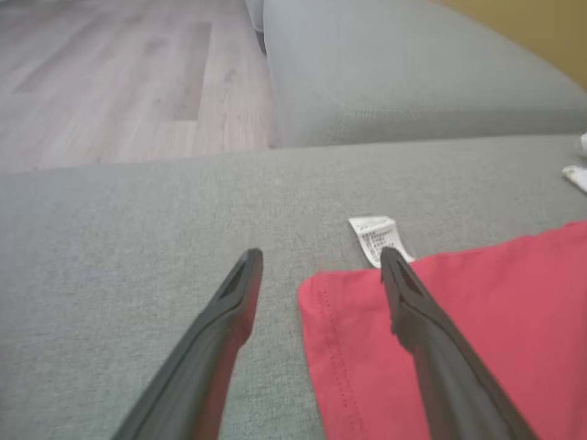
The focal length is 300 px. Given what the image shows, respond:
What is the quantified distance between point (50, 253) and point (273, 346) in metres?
0.170

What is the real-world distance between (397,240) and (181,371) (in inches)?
6.75

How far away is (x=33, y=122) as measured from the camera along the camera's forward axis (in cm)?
105.2

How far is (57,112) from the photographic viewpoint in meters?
1.095

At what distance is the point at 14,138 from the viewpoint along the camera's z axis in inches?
38.80

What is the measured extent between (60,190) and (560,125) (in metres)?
0.711

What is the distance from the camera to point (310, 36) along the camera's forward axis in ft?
2.090

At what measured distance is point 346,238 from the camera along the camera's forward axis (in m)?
0.211

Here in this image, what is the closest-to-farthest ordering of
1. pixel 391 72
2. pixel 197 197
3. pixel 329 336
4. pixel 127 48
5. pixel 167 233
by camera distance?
pixel 329 336
pixel 167 233
pixel 197 197
pixel 391 72
pixel 127 48

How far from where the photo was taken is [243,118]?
43.05 inches

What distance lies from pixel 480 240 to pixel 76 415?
259 mm

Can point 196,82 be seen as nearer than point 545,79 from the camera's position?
No

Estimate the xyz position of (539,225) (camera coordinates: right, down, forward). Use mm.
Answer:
(192, 4, 215)

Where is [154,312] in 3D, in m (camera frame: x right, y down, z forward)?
(-0.080, 0.054, 0.176)

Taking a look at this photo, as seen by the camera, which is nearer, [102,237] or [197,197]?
[102,237]

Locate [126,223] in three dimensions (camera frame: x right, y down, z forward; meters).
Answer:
(-0.122, 0.003, 0.230)

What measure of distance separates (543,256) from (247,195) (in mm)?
218

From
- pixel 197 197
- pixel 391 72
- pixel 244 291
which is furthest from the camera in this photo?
pixel 391 72

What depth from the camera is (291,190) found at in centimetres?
25.3

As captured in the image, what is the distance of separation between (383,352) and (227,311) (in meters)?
0.102

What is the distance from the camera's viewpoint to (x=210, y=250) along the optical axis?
0.680 feet

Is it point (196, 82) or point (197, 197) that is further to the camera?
point (196, 82)

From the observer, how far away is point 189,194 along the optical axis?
0.836 feet
